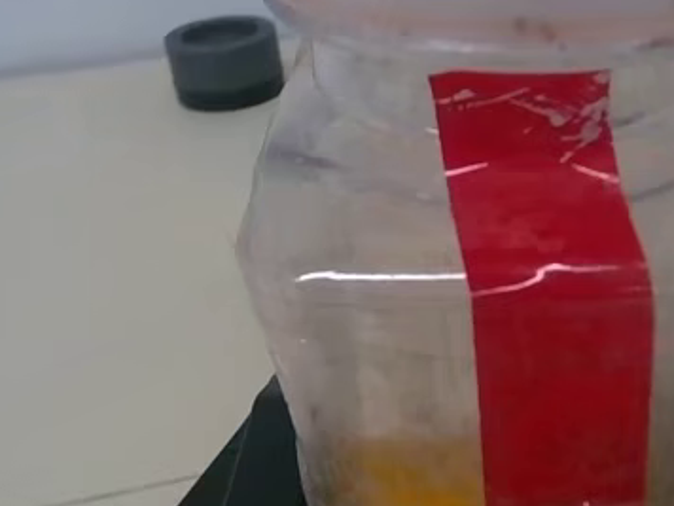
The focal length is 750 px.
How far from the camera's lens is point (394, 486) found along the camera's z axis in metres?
0.060

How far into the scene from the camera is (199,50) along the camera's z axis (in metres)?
0.403

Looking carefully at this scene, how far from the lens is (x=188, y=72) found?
40.8cm

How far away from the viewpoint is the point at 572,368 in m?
0.058

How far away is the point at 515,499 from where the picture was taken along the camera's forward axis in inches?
2.25

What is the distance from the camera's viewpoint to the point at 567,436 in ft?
0.185

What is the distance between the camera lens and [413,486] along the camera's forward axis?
0.059m
